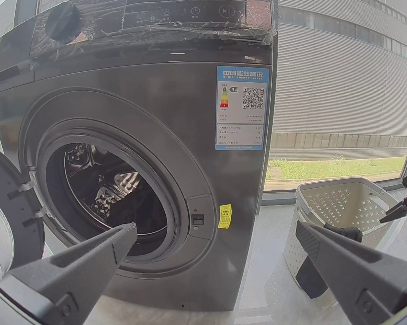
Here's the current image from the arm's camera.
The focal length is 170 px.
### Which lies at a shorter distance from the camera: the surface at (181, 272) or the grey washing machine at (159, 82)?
the grey washing machine at (159, 82)

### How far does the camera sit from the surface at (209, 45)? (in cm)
around 17cm

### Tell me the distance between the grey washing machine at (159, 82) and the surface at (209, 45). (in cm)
around 8cm

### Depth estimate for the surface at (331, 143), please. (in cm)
around 90cm

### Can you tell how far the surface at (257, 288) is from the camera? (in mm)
around 576mm

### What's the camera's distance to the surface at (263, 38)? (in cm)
around 16cm

